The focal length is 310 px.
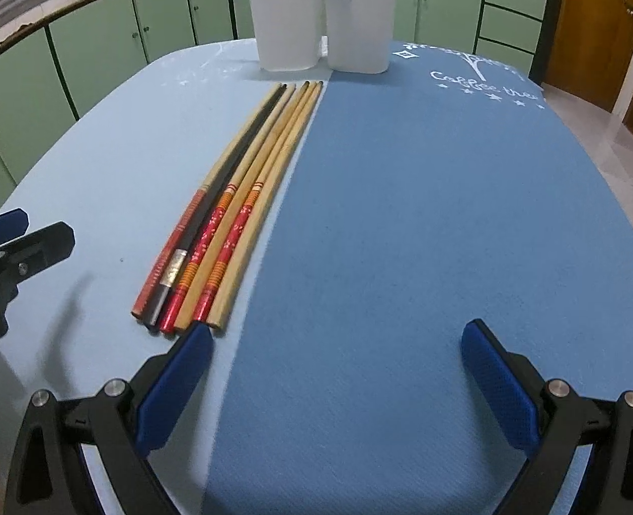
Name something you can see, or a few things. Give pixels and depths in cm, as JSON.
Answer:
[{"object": "dark blue mat", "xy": [438, 211], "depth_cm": 15.0}]

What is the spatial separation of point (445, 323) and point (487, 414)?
0.04 m

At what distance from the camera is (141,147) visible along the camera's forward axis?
0.689 feet

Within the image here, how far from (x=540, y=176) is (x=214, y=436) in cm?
23.7

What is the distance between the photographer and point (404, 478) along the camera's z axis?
0.08 metres

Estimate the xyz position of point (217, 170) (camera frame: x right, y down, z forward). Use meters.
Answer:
(-0.061, -0.052, 0.175)

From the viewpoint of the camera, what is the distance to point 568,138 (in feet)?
0.66

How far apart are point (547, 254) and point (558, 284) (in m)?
0.02

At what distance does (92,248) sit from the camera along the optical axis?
14.9 centimetres

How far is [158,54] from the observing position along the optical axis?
125.4 centimetres

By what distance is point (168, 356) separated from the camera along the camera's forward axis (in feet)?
0.29

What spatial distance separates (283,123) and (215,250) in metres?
0.11

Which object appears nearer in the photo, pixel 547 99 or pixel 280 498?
pixel 280 498

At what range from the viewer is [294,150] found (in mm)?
188

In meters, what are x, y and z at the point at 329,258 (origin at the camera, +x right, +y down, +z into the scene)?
(0.006, 0.001, 0.137)

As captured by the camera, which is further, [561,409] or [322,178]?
[322,178]

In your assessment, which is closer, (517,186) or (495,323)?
(495,323)

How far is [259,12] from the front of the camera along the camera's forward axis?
23.1 centimetres
